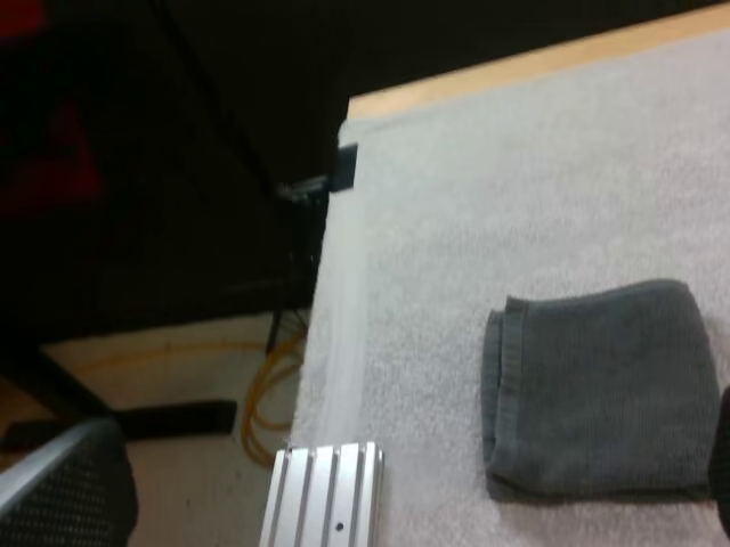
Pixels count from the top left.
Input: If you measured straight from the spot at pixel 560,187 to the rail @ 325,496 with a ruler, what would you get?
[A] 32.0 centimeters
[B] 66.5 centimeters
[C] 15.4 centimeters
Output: A
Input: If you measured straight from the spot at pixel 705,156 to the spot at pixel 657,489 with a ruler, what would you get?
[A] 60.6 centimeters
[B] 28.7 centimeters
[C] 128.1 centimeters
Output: B
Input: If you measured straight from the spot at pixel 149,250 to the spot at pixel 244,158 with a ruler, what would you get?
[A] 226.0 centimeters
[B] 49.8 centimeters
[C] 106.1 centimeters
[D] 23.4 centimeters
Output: B
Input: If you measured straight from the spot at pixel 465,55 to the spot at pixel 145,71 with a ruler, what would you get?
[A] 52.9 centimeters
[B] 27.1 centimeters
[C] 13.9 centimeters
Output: A
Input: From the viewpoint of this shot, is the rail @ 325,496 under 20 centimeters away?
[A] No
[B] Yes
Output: A
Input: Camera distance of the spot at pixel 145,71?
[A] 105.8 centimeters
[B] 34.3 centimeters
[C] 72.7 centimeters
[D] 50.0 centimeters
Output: A
